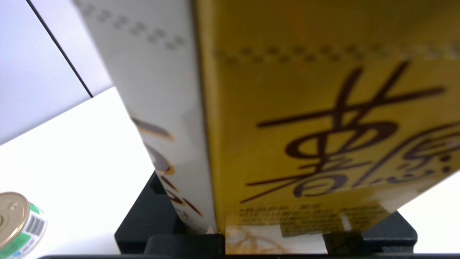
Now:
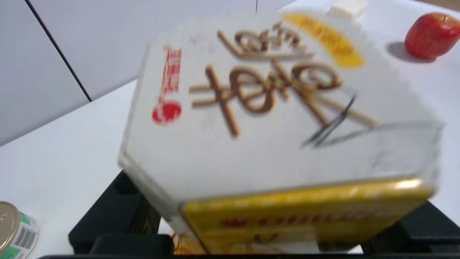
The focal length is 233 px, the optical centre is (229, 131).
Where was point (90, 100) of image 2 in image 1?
[90, 96]
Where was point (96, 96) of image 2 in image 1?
[95, 92]
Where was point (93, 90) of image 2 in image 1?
[92, 86]
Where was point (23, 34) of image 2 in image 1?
[25, 33]
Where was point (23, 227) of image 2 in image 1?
[32, 216]
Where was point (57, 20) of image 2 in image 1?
[57, 18]
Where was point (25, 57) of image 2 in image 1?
[27, 55]
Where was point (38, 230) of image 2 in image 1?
[46, 219]
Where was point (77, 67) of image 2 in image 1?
[77, 64]
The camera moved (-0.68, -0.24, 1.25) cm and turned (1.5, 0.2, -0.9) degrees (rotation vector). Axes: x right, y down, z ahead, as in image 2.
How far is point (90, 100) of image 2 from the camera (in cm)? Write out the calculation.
Match in image 1: (90, 96)
Lens distortion: small
Without the rotation = (90, 96) rotated by (-1.5, -0.2, 0.9) degrees = (90, 100)
Parallax in x = 90 − 90 = 0 px, too small to triangulate
Depth ≈ 38.6 cm
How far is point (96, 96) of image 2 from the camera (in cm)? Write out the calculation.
Match in image 1: (95, 92)
Lens distortion: small
Without the rotation = (95, 92) rotated by (-1.5, -0.2, 0.9) degrees = (95, 96)
Parallax in x = 95 − 96 = -1 px, too small to triangulate
Depth ≈ 38.3 cm
